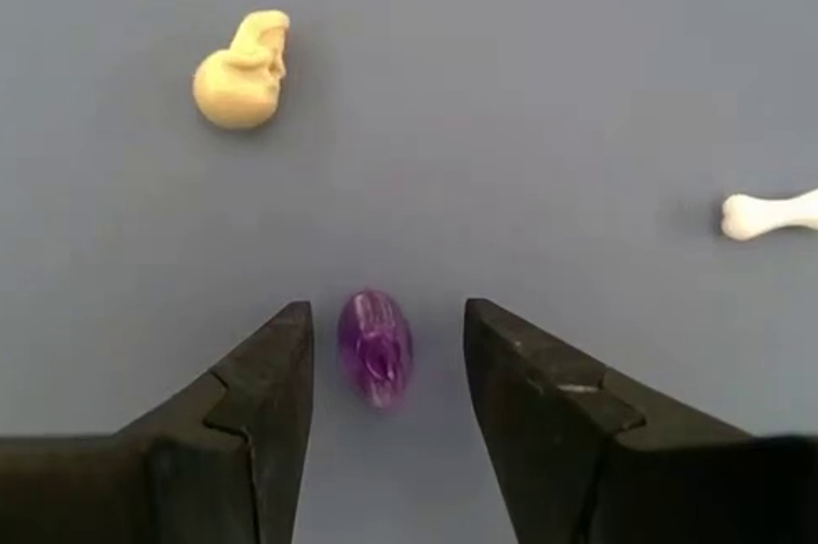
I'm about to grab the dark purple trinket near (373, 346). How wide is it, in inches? Looks like 0.6 inches.
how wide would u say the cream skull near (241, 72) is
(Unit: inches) 0.6 inches wide.
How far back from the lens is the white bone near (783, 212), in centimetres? It's 11.2 centimetres away.
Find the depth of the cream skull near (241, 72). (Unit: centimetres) I'd estimate 10.0 centimetres.
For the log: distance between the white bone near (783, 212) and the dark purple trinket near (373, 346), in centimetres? Approximately 9.0 centimetres.
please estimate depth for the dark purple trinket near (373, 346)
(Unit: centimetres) Close to 10.6 centimetres.
